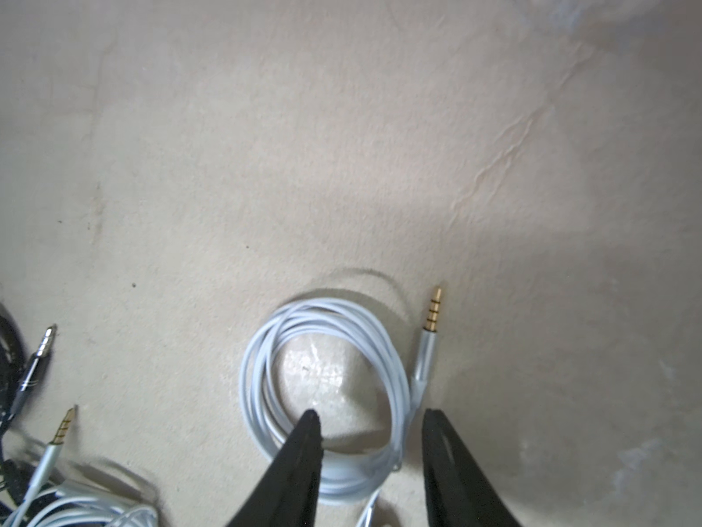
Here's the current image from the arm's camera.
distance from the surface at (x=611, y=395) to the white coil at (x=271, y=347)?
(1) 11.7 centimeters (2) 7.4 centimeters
1
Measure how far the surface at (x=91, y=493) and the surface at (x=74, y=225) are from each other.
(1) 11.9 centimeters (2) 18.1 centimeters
1
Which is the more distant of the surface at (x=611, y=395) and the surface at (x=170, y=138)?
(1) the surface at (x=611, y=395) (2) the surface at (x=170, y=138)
2
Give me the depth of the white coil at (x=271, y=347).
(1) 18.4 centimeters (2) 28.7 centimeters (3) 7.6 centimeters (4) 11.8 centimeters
4
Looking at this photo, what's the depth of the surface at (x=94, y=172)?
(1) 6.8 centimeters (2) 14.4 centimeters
2
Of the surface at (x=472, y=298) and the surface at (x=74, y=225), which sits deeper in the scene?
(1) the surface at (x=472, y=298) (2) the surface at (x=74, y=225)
2
